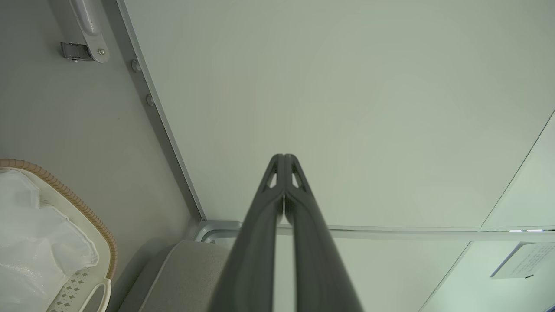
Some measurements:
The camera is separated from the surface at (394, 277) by 93.9 cm.
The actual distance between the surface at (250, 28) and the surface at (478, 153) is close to 70.7 cm.
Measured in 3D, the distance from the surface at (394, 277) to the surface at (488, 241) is 40.8 cm.
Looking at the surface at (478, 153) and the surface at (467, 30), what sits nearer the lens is the surface at (467, 30).
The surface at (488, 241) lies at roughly 71.8 cm from the camera.
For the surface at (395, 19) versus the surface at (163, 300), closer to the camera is the surface at (395, 19).
